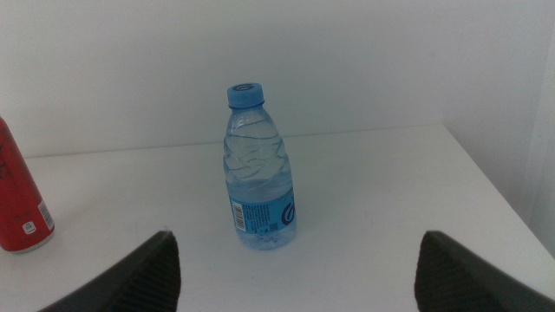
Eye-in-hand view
1. fingertips to the red can seen at column 26, row 219 under 57 centimetres?
Yes
2. Gripper pointing at the bottle seen at column 258, row 182 with under 3.6 centimetres of offset from its axis?
No
3. Say the depth of the bottle seen at column 258, row 182. In cm, please. Just the number.
36
